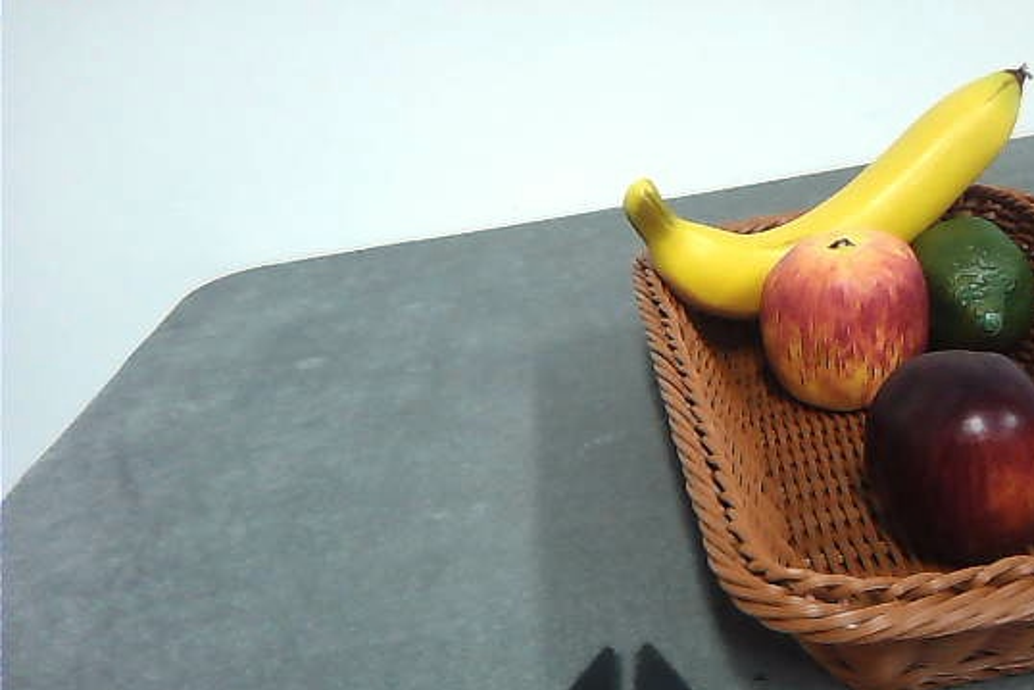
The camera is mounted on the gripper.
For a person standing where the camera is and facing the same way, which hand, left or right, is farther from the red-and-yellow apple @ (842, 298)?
Left.
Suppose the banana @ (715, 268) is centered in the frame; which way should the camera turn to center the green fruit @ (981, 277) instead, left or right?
Right.
